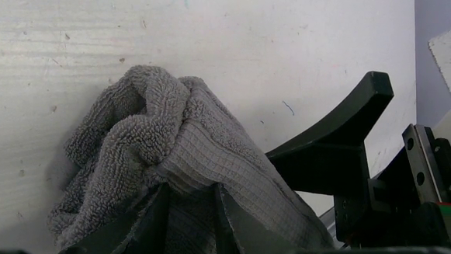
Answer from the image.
grey towel position in the image ... 187,135
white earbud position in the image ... White earbud not visible
